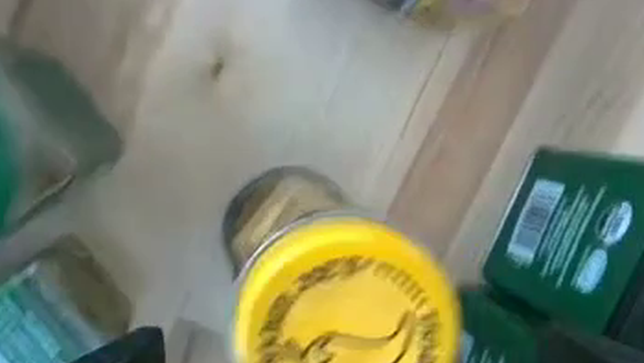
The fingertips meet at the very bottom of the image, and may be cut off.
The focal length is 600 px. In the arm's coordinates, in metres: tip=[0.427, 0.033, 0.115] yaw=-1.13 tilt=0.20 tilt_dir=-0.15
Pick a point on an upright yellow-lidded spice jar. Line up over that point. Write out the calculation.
Upright yellow-lidded spice jar: at (343, 330)
Where the gripper would land: (322, 312)
Offset right in the picture ≈ 0.005 m
Offset up in the picture ≈ -0.004 m
Picture right, in the arm's axes = (cos(yaw), sin(yaw)) = (cos(-1.13), sin(-1.13)) = (0.427, -0.904)
Picture up, in the arm's axes = (-sin(yaw), cos(yaw)) = (0.904, 0.427)
Move = offset right × picture right + offset up × picture up = 0.005 × (0.427, -0.904) + (-0.004) × (0.904, 0.427) = (-0.001, -0.006) m
New position = tip + move = (0.427, 0.033) + (-0.001, -0.006) = (0.426, 0.027) m
Distance to move = √((-0.001)² + (-0.006)²) = 0.006 m
Lined up to begin with (within 0.02 m)? 0.006 < 0.02, so yes
